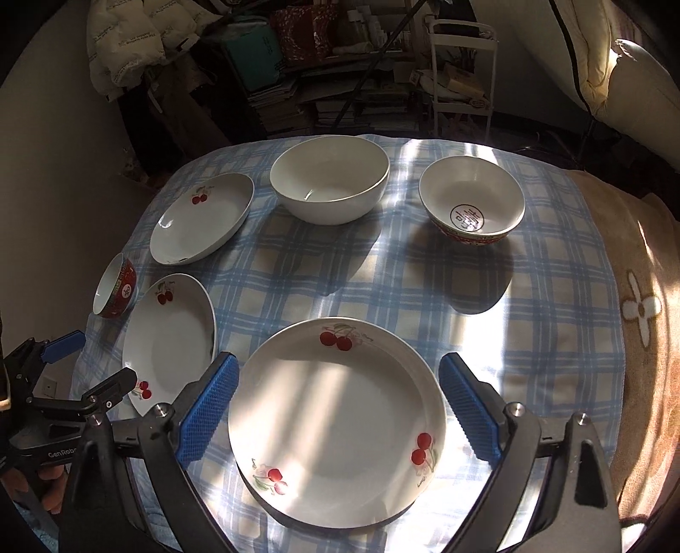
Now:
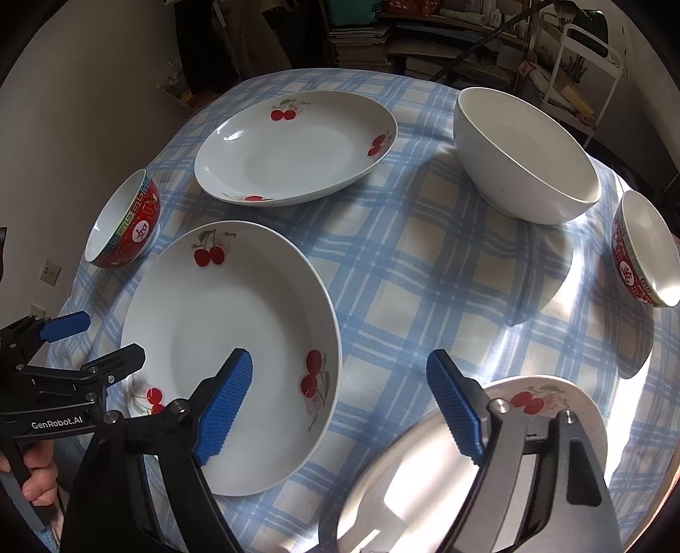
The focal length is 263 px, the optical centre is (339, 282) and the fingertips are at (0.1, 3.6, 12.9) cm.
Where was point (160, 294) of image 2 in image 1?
[142, 325]
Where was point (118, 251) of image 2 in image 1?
[115, 304]
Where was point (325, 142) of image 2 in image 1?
[222, 213]
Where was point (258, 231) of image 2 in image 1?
[182, 277]
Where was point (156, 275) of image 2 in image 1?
[139, 314]
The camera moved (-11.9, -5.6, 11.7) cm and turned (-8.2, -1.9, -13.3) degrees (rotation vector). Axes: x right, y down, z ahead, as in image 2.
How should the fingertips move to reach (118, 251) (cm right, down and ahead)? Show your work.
Match in image 1: (115, 304)
Lens distortion: too large to triangulate
Estimated depth ≈ 17.2 cm
Right of the camera ≈ -19.8 cm
Down from the camera ≈ -2.7 cm
Offset = (right, down, depth) − fingertips = (-19.8, -2.7, 17.2) − (0.1, 3.6, 12.9) = (-19.9, -6.3, 4.3) cm
Is that point where the fingertips would close? no
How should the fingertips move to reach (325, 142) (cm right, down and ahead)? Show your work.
Match in image 1: (222, 213)
Lens distortion: too large to triangulate
Estimated depth ≈ 23.1 cm
Right of the camera ≈ -1.4 cm
Down from the camera ≈ -13.7 cm
Offset = (right, down, depth) − fingertips = (-1.4, -13.7, 23.1) − (0.1, 3.6, 12.9) = (-1.5, -17.3, 10.2) cm
Is that point where the fingertips would close? no
